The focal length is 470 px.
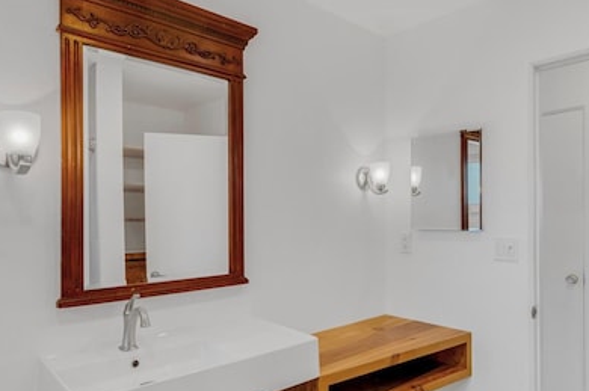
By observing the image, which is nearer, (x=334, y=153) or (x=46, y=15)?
(x=46, y=15)

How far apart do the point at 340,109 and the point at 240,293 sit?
3.64 feet

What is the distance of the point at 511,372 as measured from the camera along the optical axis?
212 cm

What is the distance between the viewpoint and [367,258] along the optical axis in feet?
8.58

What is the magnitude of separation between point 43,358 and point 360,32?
7.07ft

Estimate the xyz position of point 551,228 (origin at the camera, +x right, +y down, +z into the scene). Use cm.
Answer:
(170, 22, 296)

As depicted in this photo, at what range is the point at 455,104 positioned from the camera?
240 centimetres

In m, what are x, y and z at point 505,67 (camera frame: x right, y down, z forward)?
(1.01, -0.62, 2.20)

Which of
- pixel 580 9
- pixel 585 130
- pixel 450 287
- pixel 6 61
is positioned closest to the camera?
pixel 6 61

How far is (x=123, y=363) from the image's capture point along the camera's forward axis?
5.14ft

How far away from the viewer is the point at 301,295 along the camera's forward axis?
2278 mm

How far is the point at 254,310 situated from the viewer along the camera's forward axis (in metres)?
2.09

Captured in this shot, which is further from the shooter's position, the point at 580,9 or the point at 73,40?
the point at 580,9

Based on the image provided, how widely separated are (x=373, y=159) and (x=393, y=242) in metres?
0.50

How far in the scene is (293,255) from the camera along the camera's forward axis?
226 centimetres

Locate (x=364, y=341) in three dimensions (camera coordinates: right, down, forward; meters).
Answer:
(0.34, 0.70, 2.17)

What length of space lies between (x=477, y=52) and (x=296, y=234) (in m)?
1.29

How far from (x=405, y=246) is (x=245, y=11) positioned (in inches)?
58.2

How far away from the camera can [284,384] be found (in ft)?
5.30

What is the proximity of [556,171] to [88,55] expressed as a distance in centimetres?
278

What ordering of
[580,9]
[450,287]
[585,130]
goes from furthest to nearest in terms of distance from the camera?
[585,130]
[450,287]
[580,9]

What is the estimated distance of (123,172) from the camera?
1.72 m

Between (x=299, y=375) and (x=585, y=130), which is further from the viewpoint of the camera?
(x=585, y=130)
